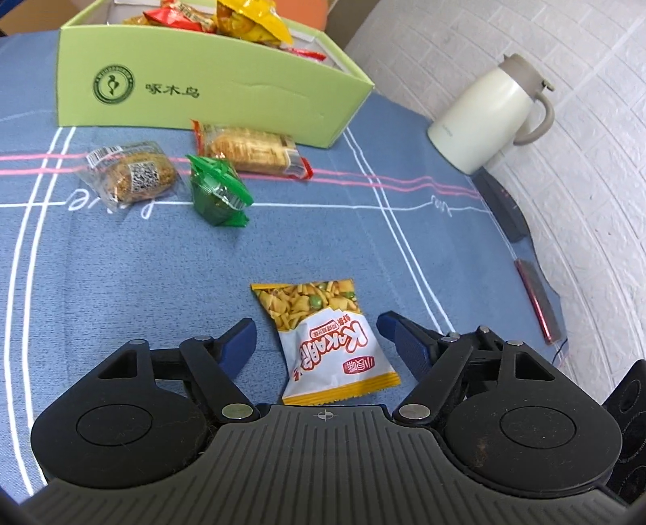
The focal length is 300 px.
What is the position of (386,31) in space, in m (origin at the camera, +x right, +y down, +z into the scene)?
(0.192, -0.750, 0.798)

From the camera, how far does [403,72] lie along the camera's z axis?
0.760 m

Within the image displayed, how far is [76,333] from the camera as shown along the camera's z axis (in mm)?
111

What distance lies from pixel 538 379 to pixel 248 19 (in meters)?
0.320

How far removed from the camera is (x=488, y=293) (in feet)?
1.110

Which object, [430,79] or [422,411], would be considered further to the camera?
[430,79]

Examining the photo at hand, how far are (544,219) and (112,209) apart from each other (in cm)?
65.1

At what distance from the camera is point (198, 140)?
20.9 centimetres

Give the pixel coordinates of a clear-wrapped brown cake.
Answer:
[133,173]

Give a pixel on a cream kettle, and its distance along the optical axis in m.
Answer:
(489, 113), 0.444 m

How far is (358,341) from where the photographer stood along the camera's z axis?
158 mm

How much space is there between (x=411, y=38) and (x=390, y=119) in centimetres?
50.2

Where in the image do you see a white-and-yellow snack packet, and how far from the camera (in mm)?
(327, 343), 156 mm

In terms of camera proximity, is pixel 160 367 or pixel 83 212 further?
pixel 83 212

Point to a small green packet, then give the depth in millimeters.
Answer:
[218, 194], 169 millimeters

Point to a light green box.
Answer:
(201,101)

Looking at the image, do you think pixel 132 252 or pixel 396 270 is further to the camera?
pixel 396 270

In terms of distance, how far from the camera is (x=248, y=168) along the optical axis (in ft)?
0.751

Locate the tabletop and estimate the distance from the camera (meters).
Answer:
(120,263), 0.146 meters

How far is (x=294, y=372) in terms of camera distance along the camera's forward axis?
15.2cm

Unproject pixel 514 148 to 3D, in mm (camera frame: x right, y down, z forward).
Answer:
(391, -222, 521)

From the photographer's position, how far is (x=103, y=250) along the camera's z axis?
142 mm

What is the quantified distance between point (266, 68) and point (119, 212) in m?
0.157
